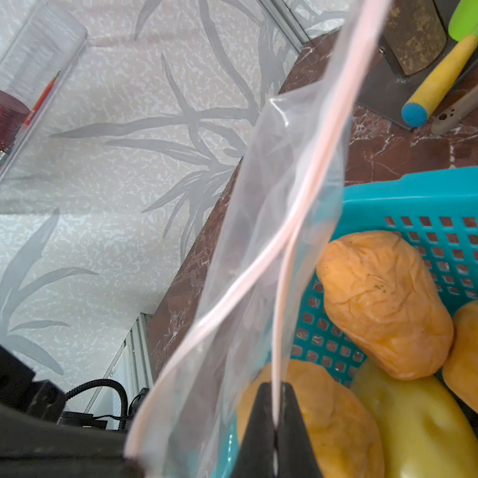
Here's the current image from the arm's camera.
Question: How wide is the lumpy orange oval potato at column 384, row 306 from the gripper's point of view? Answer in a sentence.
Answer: Edge to edge, the lumpy orange oval potato at column 384, row 306 spans 2.3 inches.

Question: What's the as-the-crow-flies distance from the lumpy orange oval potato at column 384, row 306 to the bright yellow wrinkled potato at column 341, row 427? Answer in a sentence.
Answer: The estimated distance from the bright yellow wrinkled potato at column 341, row 427 to the lumpy orange oval potato at column 384, row 306 is 2.3 inches.

